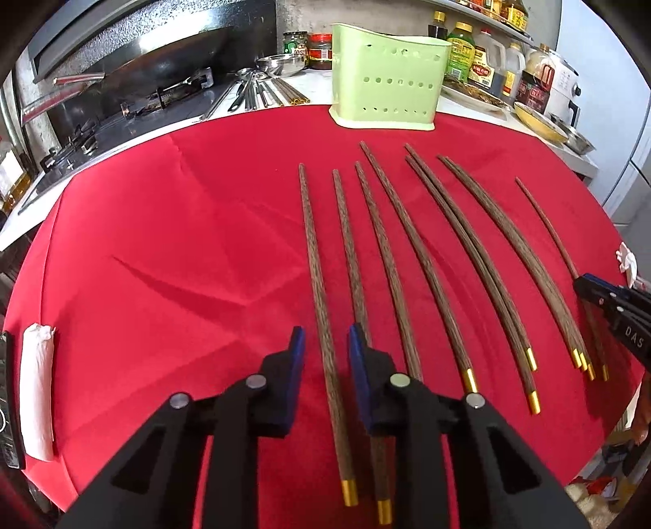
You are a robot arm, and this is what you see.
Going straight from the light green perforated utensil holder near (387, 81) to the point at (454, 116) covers 0.194 meters.
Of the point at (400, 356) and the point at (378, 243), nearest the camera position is the point at (400, 356).
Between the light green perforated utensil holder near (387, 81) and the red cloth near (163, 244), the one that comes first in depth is the red cloth.
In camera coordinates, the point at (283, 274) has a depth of 0.154 meters.
